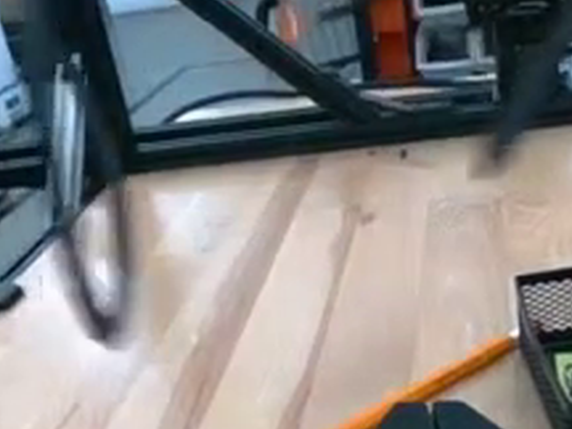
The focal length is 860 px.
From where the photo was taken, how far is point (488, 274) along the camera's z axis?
459 mm

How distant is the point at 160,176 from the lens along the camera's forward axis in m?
0.72

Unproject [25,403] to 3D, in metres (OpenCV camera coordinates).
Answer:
(-0.128, 0.094, 0.425)

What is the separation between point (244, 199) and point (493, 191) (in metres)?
0.18

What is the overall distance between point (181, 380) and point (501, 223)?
22.1 centimetres

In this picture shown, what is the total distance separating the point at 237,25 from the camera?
696 mm

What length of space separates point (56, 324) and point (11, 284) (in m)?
0.07

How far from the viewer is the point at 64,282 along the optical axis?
0.56 metres

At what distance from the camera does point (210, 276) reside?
0.52m

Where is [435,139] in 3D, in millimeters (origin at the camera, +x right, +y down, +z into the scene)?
(119, -58, 682)

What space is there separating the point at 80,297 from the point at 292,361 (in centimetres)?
15.5

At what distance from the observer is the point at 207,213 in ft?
2.05

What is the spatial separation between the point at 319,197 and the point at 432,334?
217 mm

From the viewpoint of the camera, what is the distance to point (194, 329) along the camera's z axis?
0.46 metres

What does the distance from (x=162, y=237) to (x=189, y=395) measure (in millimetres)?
208

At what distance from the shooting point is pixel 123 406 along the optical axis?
0.41 m

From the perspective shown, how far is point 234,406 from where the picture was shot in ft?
1.27

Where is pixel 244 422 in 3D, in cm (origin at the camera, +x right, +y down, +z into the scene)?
(-1.8, 9.2, 37.5)
